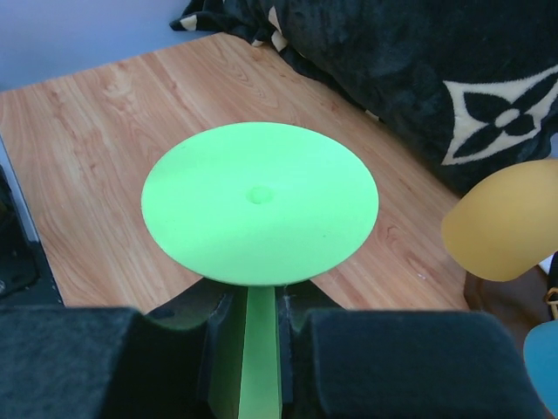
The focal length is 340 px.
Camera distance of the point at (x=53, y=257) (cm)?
approx. 37.8 cm
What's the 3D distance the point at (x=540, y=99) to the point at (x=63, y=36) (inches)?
approx. 27.8 in
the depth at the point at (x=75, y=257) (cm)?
approx. 38.0 cm
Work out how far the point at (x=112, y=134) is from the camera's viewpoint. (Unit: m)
approx. 0.490 m
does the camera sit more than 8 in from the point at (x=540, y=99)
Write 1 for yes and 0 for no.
1
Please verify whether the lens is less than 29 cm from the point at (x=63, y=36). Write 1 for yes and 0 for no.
0
